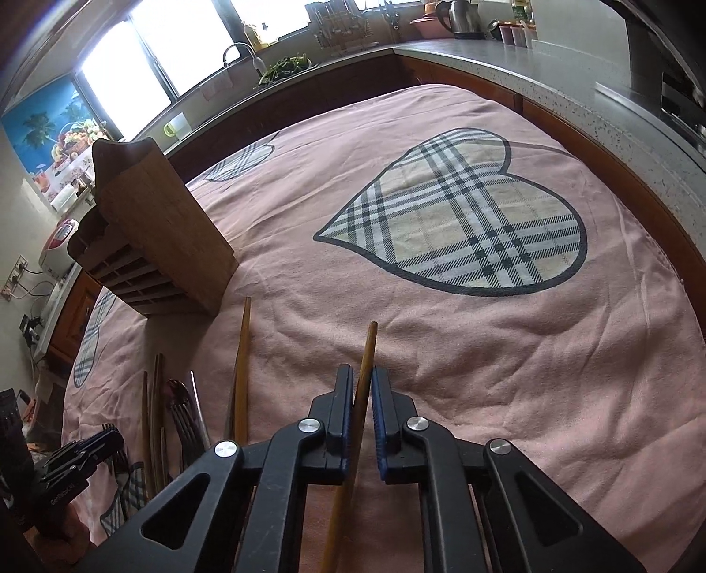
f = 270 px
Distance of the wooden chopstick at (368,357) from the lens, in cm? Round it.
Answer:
13 cm
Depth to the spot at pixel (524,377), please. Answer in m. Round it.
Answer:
0.10 m
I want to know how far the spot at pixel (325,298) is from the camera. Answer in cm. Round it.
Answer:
17 cm
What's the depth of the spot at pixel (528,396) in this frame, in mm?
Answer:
100 mm
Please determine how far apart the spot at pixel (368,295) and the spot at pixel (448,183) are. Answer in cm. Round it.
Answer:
12 cm
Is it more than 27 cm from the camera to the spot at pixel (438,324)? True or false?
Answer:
false
